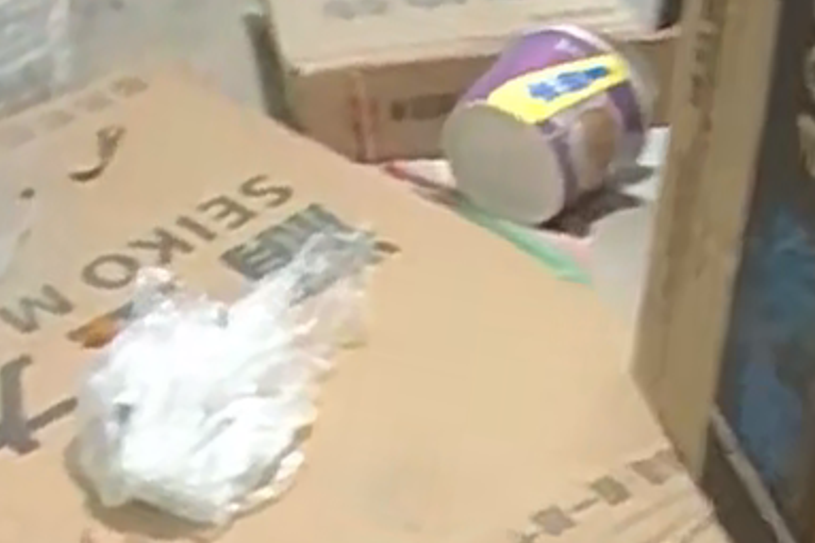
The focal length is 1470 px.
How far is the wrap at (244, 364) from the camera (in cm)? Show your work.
Opposite edges: (318, 233), (195, 526)
Physical size ≈ 21.9 cm
Size in pixels = √((318 - 195)² + (526 - 233)²) = 318 px
Depth = focal length × physical size / size in pixels = 1470 × 21.9 / 318 = 101.2 cm
